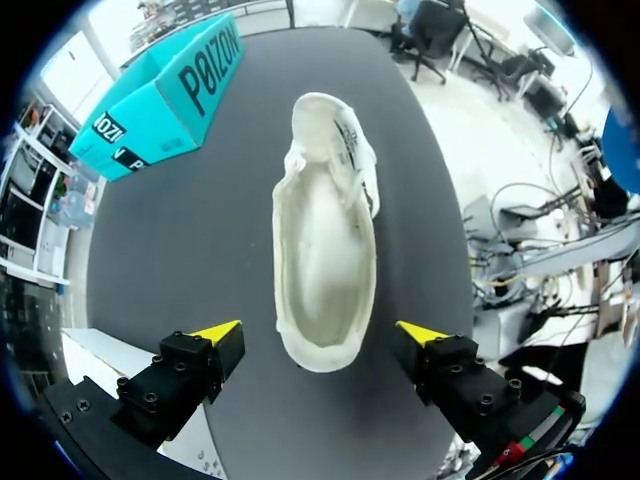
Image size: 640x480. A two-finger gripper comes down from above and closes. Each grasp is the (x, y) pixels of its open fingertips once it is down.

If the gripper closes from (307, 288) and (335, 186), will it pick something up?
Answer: No

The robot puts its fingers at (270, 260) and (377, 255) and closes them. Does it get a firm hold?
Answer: Yes

